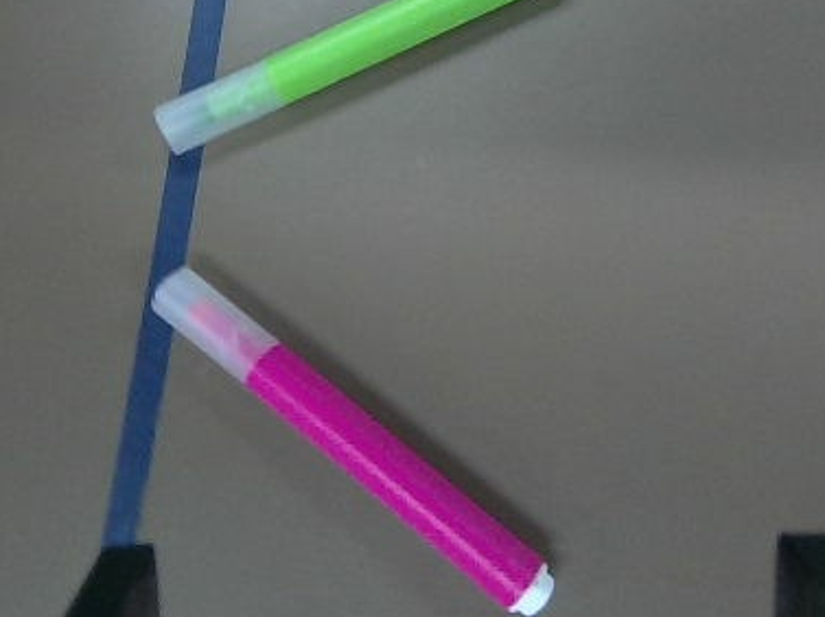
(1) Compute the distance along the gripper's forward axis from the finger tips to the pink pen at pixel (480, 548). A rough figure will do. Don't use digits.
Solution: ninety-seven millimetres
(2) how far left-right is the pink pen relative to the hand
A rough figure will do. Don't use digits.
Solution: right: twelve millimetres
